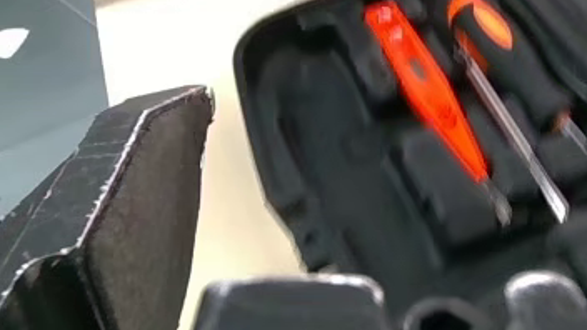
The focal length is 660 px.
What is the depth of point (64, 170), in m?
0.066
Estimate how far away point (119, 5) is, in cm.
36.7
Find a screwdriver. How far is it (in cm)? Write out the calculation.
Location: (422, 82)
Edge pixels: (424, 124), (459, 103)
Apparent span = √((459 − 424)² + (124 − 103)²) = 41 px
Physical span ≈ 1.7 cm
Depth = focal length × physical span ÷ apparent span = 660 × 1.7 ÷ 41 = 27.4 cm
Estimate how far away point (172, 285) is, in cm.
7.8
